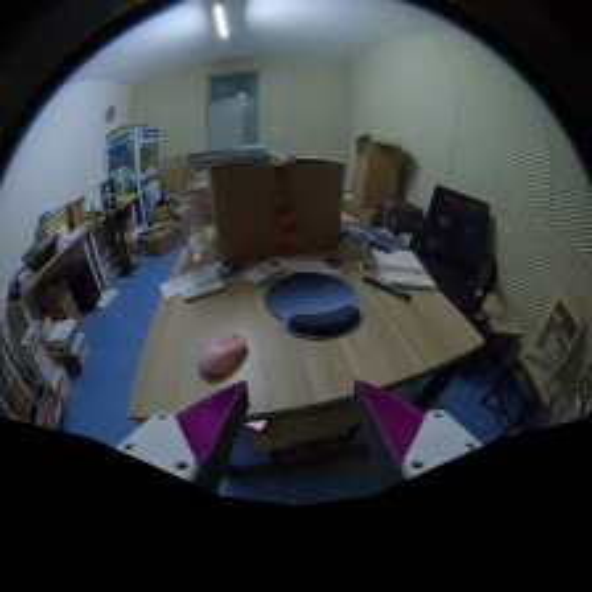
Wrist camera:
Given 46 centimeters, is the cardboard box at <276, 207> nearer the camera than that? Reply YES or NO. NO
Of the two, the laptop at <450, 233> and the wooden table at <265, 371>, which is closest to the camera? The wooden table
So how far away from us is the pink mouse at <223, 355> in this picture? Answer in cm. 38.4 centimeters
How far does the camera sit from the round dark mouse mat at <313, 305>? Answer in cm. 54.6 centimeters
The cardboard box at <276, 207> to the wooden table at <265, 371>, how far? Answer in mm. 473 millimeters
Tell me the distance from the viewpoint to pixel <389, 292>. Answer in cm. 59.4 centimeters
